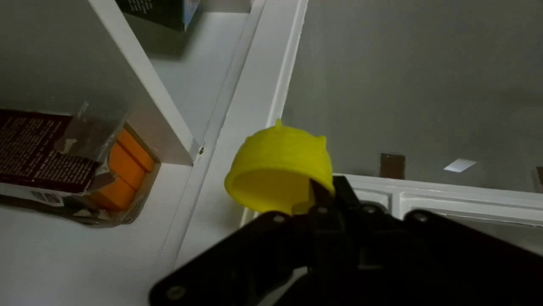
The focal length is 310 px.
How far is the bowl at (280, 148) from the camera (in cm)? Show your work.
Actual size ~ 5.1 cm
Opposite edges: (236, 153), (334, 190)
Size in pixels = sqrt((334 - 236)**2 + (190 - 153)**2) = 105 px
Distance = focal length * actual size / size in pixels = 310 * 5.1 / 105 = 15.1 cm
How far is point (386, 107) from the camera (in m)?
0.390
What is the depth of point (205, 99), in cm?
40.2
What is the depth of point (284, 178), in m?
0.186
